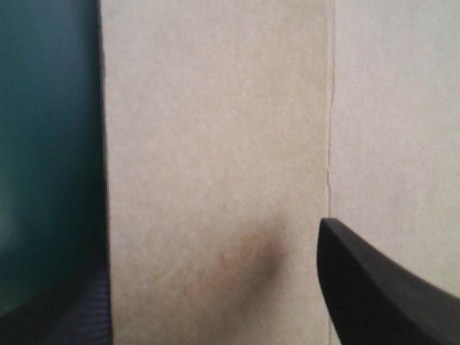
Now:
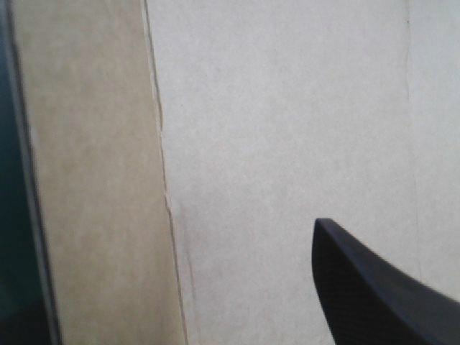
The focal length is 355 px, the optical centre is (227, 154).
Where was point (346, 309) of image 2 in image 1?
on the gripper
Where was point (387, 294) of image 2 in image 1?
on the gripper
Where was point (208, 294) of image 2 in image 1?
hidden
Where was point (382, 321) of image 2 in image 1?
on the gripper
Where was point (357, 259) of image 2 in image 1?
on the gripper
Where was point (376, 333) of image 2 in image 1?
on the gripper
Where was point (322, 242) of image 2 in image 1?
on the gripper
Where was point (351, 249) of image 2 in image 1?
on the gripper
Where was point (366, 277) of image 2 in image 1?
on the gripper
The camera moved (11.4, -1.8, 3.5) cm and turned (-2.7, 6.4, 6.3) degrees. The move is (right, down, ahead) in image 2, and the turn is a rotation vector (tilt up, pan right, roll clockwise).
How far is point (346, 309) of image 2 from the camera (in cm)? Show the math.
Same point in image 1: it moves with the camera, so can't triangulate
Estimated depth ~ 9.2 cm
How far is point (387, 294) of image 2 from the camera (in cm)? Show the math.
Same point in image 1: it moves with the camera, so can't triangulate
Estimated depth ~ 7.4 cm
